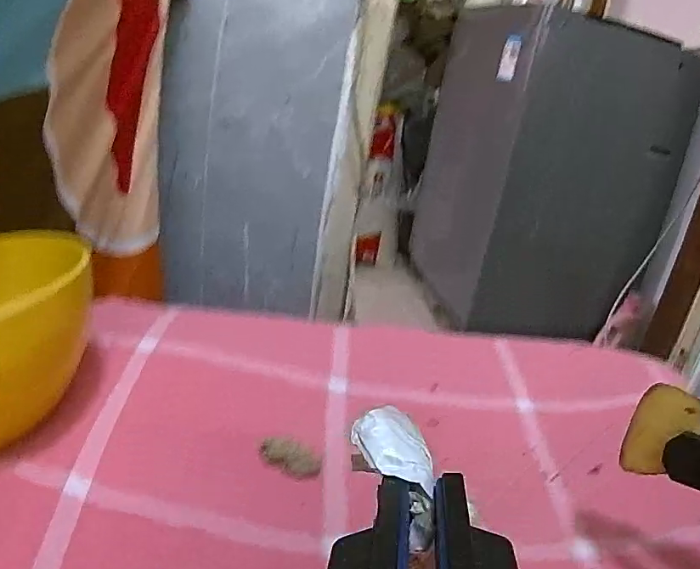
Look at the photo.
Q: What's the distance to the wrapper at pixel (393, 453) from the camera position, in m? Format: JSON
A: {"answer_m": 0.123}
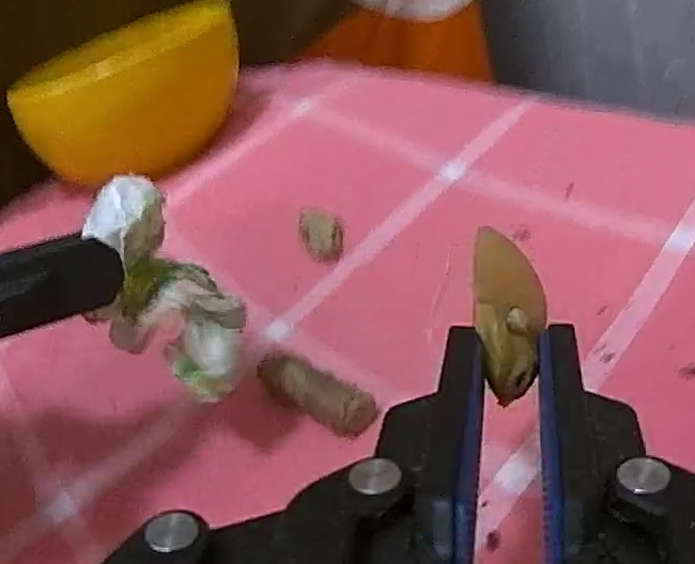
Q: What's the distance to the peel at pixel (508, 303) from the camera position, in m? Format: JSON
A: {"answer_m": 0.117}
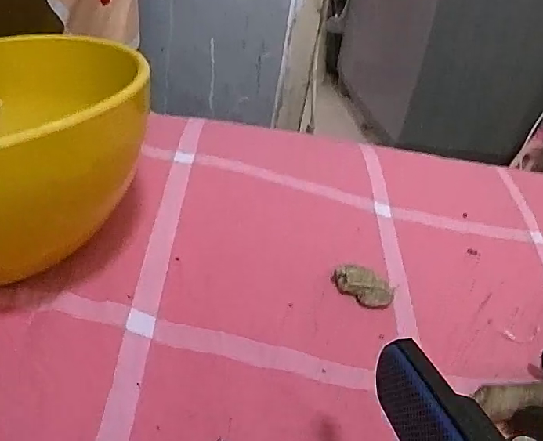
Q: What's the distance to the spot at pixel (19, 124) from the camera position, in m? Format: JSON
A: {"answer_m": 0.204}
